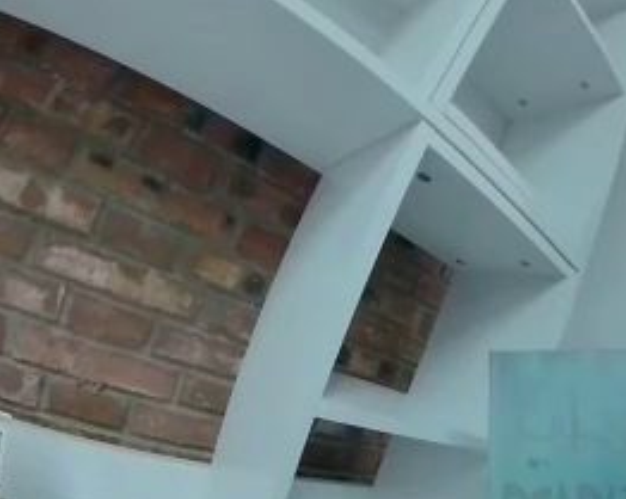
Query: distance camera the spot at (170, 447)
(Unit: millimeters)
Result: 501
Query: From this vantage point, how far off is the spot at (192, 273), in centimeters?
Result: 53.5
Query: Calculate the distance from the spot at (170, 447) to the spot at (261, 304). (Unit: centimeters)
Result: 25.2
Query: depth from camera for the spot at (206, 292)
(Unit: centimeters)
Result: 53.9
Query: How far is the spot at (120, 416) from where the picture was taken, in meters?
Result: 0.487
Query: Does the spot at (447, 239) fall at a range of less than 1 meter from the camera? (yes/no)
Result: Yes
